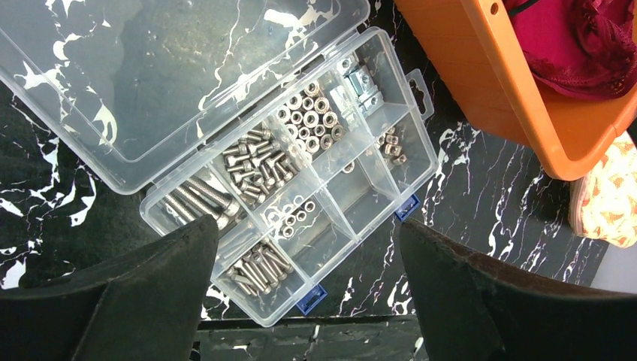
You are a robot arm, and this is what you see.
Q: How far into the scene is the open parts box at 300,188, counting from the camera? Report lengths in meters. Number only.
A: 0.256
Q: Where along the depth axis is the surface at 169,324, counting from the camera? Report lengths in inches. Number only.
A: 3.9
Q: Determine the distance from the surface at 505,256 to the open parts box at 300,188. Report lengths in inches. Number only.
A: 14.0
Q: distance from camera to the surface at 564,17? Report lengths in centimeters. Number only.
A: 27.8
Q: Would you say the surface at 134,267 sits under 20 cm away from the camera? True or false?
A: true
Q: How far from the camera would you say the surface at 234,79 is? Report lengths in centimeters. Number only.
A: 22.4
